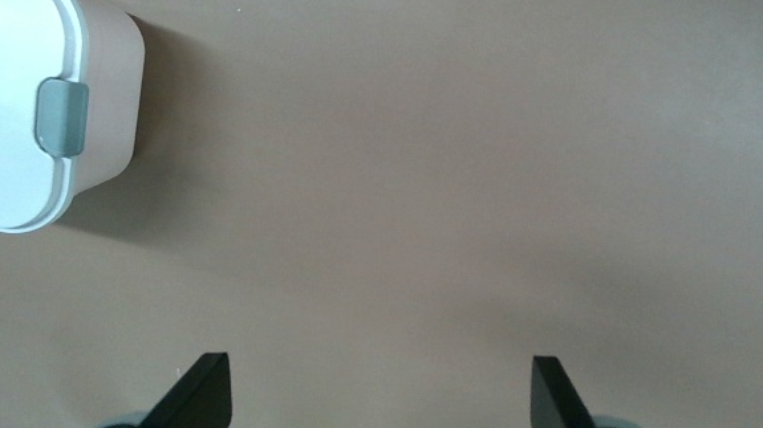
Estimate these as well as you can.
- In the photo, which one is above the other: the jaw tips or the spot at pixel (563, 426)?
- The jaw tips.
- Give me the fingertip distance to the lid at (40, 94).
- ~0.420 m.
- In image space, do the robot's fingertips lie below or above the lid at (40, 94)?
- Below.
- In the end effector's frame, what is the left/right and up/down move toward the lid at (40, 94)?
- 0.301 m left and 0.102 m up.
